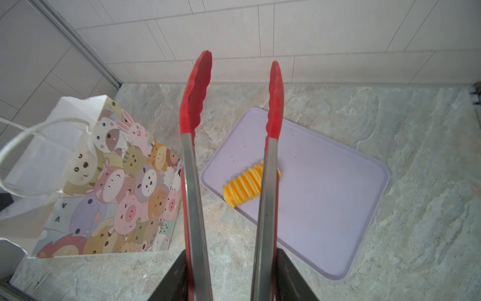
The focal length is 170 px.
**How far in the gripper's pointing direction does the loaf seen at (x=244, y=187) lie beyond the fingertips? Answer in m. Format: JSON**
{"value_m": 0.263}

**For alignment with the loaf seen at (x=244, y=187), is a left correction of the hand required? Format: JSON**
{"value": false}

